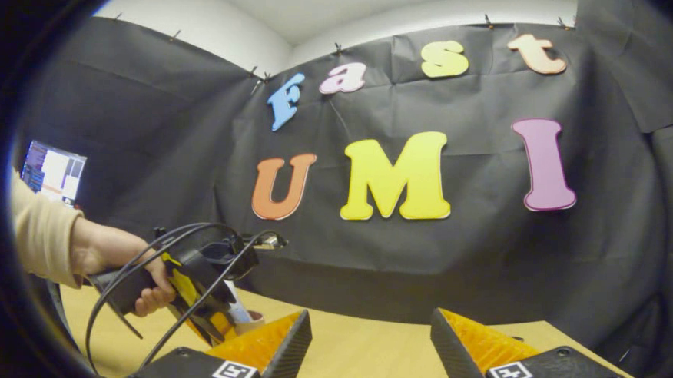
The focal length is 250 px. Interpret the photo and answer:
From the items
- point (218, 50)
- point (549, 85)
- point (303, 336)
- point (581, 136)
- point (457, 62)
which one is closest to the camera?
point (303, 336)

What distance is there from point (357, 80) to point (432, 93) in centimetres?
38.1

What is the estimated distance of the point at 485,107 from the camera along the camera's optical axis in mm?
653

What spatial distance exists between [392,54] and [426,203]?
0.815 m

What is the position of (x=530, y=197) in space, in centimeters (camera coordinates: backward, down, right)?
(-47.6, 1.6, 48.3)

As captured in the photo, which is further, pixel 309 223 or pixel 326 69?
pixel 326 69

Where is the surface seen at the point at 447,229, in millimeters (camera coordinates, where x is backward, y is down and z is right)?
(-606, 123, 298)

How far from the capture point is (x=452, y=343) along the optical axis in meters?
0.087

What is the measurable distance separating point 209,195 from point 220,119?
0.524 meters

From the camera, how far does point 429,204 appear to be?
663mm

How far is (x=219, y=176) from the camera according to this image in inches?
50.76

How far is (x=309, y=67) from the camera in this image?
127.8 centimetres

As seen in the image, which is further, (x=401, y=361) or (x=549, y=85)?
(x=549, y=85)

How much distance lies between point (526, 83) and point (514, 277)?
0.716 meters

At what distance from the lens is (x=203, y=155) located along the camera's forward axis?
4.072 ft

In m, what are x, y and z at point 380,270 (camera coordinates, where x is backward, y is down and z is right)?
(-0.660, 0.264, 0.122)

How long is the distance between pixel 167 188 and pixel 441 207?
1.231m

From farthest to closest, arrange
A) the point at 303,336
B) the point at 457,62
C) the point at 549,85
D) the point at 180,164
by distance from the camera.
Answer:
1. the point at 180,164
2. the point at 457,62
3. the point at 549,85
4. the point at 303,336

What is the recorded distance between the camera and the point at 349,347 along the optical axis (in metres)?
0.424

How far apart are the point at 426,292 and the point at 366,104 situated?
0.803 meters

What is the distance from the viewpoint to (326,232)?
82.0 cm

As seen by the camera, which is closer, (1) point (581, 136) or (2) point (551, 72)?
(1) point (581, 136)

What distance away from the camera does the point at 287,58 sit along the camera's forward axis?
2139mm
